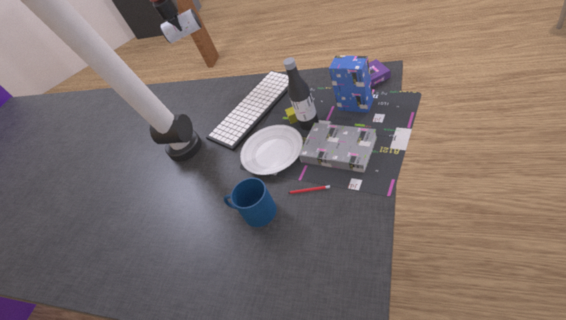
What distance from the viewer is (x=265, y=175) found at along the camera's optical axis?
3.344ft

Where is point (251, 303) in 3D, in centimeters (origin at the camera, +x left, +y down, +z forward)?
(7.0, 31.6, 79.3)

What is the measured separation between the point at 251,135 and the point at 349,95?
1.031ft

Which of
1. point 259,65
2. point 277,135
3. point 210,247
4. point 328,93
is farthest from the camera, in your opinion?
point 259,65

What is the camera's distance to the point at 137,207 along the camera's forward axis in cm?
108.4

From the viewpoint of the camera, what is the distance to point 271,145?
108.0 centimetres

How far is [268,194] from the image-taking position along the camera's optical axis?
887 mm

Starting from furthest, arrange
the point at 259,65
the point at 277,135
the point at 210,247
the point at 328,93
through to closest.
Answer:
the point at 259,65, the point at 328,93, the point at 277,135, the point at 210,247

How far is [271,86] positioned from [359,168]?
494 millimetres

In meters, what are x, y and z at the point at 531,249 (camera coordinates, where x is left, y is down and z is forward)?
(-1.003, 0.359, 1.454)

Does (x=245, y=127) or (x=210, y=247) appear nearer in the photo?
(x=210, y=247)

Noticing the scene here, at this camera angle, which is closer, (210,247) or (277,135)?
(210,247)

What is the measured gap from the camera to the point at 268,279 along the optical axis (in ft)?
2.680

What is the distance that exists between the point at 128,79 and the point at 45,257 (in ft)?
1.971

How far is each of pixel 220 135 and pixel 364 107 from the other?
18.07 inches

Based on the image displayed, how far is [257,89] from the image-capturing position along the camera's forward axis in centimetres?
126.2

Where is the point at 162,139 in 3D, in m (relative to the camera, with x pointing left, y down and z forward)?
(0.369, -0.062, 1.103)

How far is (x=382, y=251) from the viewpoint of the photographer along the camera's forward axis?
783mm

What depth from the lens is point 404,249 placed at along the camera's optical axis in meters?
1.600

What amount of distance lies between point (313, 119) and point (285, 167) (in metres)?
0.176

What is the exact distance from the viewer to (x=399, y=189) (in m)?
1.800

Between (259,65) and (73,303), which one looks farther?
(259,65)

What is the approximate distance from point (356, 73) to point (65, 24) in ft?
2.258
